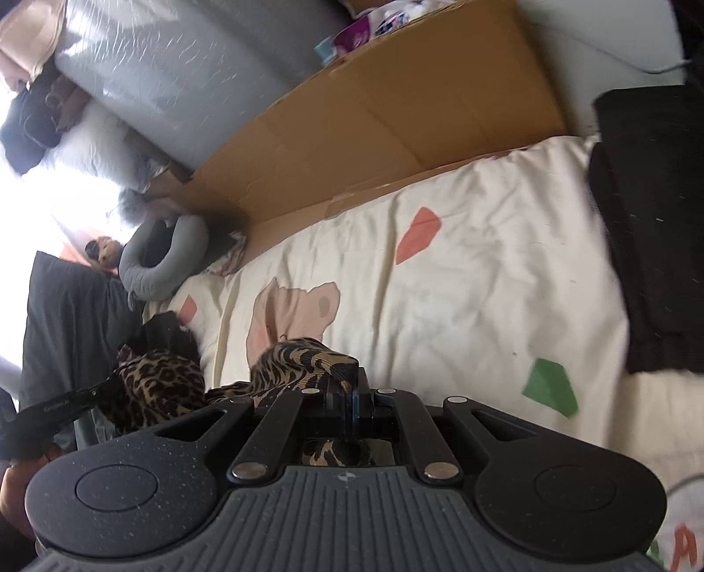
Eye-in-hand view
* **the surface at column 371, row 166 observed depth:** 48.2 centimeters.
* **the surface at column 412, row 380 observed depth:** 30.3 centimeters.
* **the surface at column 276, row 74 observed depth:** 43.3 centimeters.
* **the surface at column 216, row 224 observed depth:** 78.8 centimeters.
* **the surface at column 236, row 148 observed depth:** 54.6 centimeters.
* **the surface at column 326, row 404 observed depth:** 9.9 centimeters.
